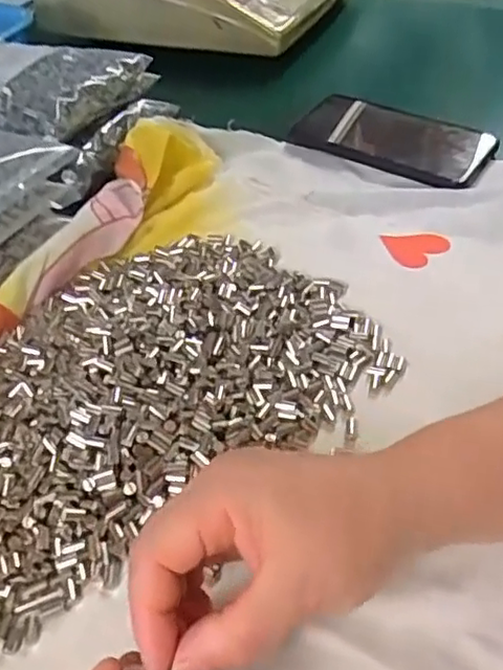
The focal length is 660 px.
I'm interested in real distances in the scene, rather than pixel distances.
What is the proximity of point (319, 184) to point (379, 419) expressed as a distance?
0.231 meters

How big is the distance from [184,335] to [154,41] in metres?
0.483

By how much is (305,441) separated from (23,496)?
14.5 cm

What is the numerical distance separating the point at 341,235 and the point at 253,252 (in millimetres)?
66

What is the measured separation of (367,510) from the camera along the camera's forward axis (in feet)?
0.804

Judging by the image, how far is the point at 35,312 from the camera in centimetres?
43.1

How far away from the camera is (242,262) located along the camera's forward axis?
454mm

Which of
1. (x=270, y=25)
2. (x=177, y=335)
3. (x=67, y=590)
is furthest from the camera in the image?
(x=270, y=25)

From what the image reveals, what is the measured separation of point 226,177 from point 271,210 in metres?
0.067

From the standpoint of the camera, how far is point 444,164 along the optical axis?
50.4 cm

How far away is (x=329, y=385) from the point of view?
374mm

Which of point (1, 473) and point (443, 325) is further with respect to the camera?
point (443, 325)

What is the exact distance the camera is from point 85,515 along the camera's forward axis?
12.77 inches

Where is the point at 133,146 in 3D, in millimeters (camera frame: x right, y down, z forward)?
(-90, -145, 495)

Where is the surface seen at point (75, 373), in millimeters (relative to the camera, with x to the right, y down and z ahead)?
(-98, 21, 369)

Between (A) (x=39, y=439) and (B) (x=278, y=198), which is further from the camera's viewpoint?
(B) (x=278, y=198)

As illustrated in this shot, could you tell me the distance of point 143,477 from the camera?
33.2 centimetres

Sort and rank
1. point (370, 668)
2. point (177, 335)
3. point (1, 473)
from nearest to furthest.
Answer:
point (370, 668)
point (1, 473)
point (177, 335)

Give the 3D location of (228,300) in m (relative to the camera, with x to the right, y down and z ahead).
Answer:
(-0.014, -0.022, 0.415)

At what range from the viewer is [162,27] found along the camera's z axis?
707mm

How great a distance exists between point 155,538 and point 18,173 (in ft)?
0.909

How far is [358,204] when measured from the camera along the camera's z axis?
0.492m

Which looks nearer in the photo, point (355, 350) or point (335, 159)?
point (355, 350)
